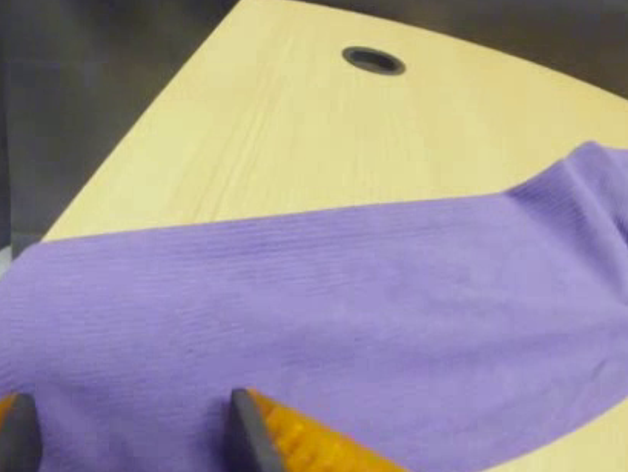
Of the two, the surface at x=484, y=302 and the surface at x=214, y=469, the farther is the surface at x=484, y=302.
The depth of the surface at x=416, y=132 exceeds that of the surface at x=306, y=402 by 178 mm.
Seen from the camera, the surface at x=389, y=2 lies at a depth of 533 mm.
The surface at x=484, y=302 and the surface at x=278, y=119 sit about 189 mm from each other.
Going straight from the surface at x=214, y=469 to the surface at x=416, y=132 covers 283 mm.
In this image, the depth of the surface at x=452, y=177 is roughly 313 mm.
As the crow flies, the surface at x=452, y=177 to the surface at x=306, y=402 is 202 mm.
